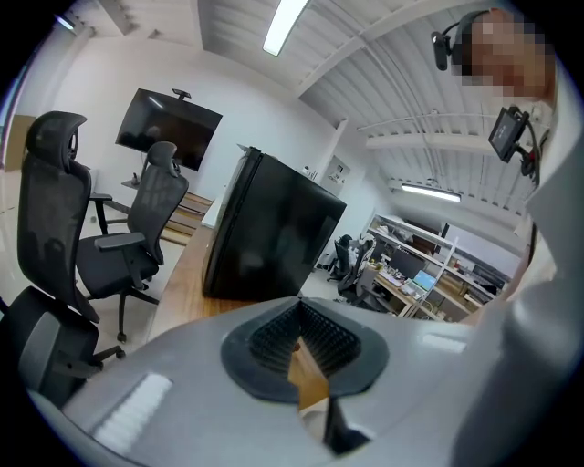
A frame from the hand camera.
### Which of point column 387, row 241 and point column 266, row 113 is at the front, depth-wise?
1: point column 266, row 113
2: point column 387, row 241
1

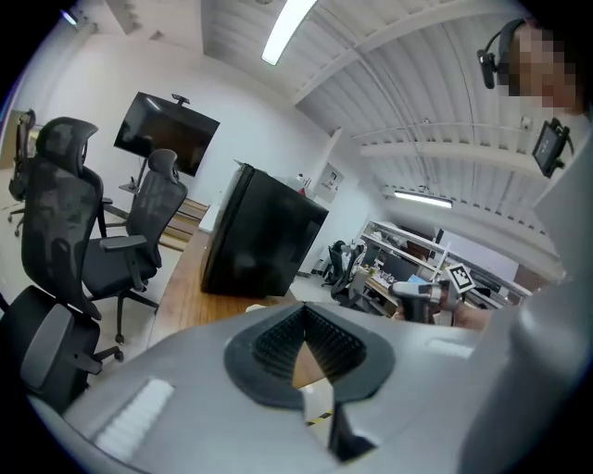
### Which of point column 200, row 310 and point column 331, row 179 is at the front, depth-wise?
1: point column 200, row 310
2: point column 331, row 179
1

